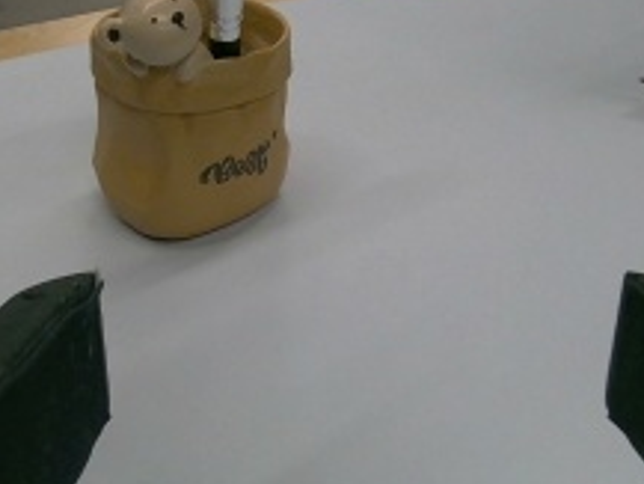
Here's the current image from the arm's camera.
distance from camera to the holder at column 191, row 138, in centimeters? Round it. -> 24
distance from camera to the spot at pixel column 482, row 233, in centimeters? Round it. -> 30
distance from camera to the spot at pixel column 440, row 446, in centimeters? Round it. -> 21
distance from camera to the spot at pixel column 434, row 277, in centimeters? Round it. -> 27
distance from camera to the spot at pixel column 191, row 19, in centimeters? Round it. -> 22
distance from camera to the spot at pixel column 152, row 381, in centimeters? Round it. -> 22
